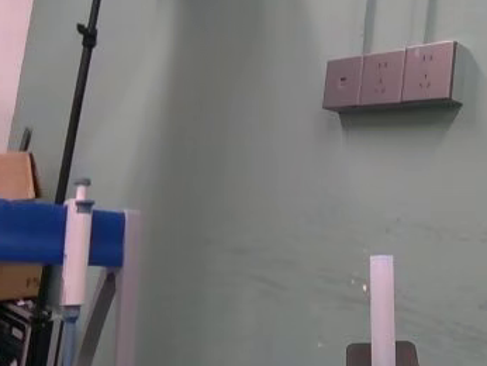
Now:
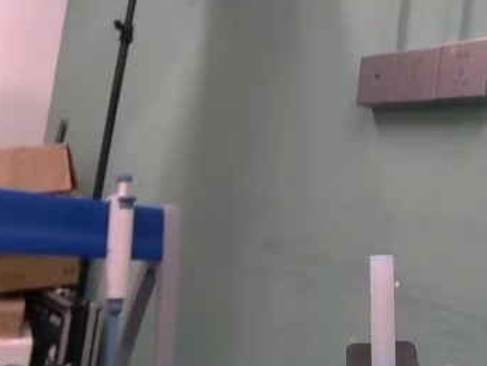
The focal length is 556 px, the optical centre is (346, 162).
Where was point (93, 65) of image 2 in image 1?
[58, 71]
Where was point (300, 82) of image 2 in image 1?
[267, 86]
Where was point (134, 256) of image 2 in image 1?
[92, 262]
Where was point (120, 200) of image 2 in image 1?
[77, 204]
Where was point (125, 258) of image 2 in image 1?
[83, 263]
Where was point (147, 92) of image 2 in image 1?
[112, 98]
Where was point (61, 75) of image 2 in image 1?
[24, 81]
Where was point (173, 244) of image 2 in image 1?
[134, 249]
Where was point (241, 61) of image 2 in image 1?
[208, 66]
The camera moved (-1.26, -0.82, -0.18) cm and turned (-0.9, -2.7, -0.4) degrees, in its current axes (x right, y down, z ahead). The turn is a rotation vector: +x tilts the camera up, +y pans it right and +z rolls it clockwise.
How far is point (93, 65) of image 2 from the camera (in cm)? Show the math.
In image 1: (58, 71)
Lens distortion: small
Without the rotation = (58, 71) rotated by (0.9, 2.7, 0.4) degrees = (90, 62)
Parallax in x = 90 - 93 = -3 px, too small to triangulate
Depth by eye ≈ 219.4 cm
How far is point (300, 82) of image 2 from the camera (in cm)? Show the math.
In image 1: (267, 86)
Lens distortion: small
Without the rotation = (267, 86) rotated by (0.9, 2.7, 0.4) degrees = (294, 77)
Parallax in x = 294 - 300 = -6 px, too small to triangulate
Depth by eye ≈ 116.1 cm
